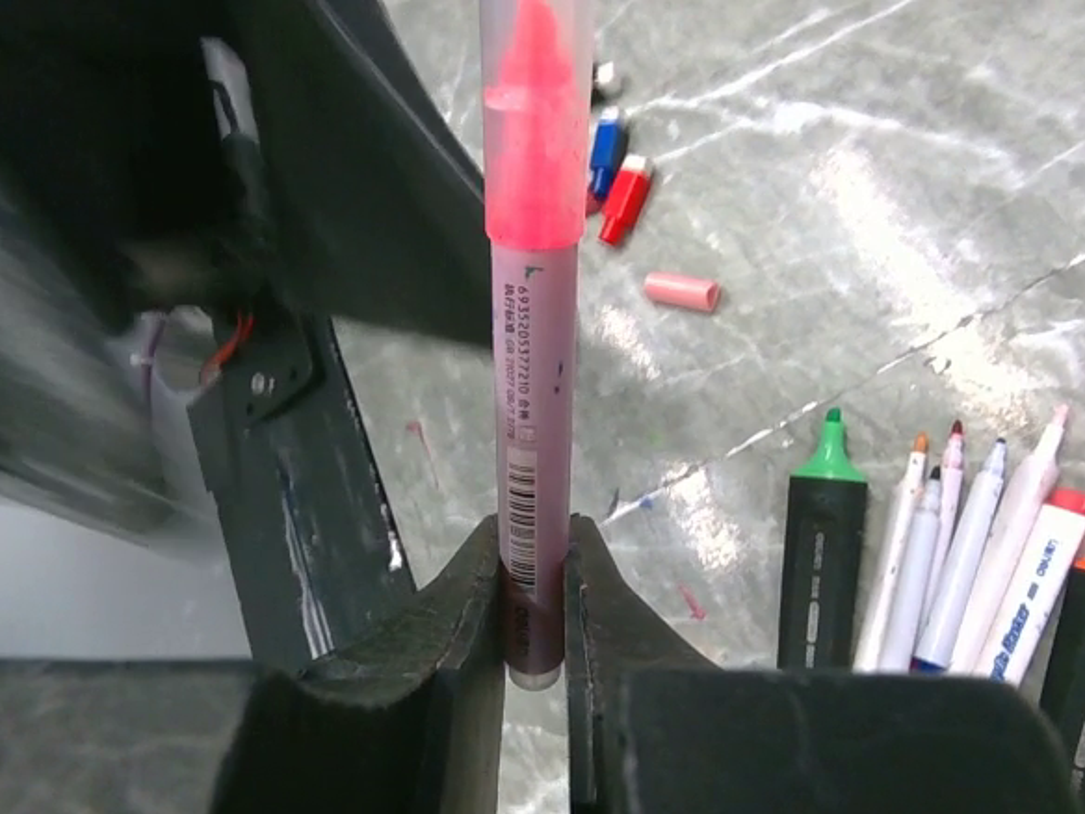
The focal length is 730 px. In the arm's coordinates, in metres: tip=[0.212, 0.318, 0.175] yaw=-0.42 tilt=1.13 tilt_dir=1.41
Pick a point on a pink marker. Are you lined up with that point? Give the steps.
Pink marker: at (535, 41)
Where the gripper would land, going straight down: (753, 557)
Offset right in the picture ~ 0.042 m, ignoring height (the point only appears left of the landing spot because of the viewpoint)
Offset up in the picture ~ 0.045 m
Picture right, in the arm's axes = (cos(yaw), sin(yaw)) = (cos(-0.42), sin(-0.42)) = (0.913, -0.408)
Picture up, in the arm's axes = (-sin(yaw), cos(yaw)) = (0.408, 0.913)
Move = offset right * picture right + offset up * picture up = 0.042 * (0.913, -0.408) + 0.045 * (0.408, 0.913) = (0.057, 0.024) m
Target = tip + move = (0.212, 0.318) + (0.057, 0.024) = (0.269, 0.342) m
Distance to move = sqrt(0.057**2 + 0.024**2) = 0.062 m
Lined up (within 0.02 m)? 0.062 >= 0.02, so no
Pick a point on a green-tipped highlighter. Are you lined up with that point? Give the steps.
Green-tipped highlighter: at (829, 487)
Where the gripper would land, going straight down: (753, 557)
Offset right in the picture ~ 0.033 m
Offset up in the picture ~ 0.024 m
Picture right, in the arm's axes = (cos(yaw), sin(yaw)) = (cos(-0.42), sin(-0.42)) = (0.913, -0.408)
Picture up, in the arm's axes = (-sin(yaw), cos(yaw)) = (0.408, 0.913)
Move = offset right * picture right + offset up * picture up = 0.033 * (0.913, -0.408) + 0.024 * (0.408, 0.913) = (0.040, 0.008) m
Target = tip + move = (0.212, 0.318) + (0.040, 0.008) = (0.252, 0.326) m
Distance to move = sqrt(0.040**2 + 0.008**2) = 0.041 m
Lined up (within 0.02 m)? 0.041 >= 0.02, so no
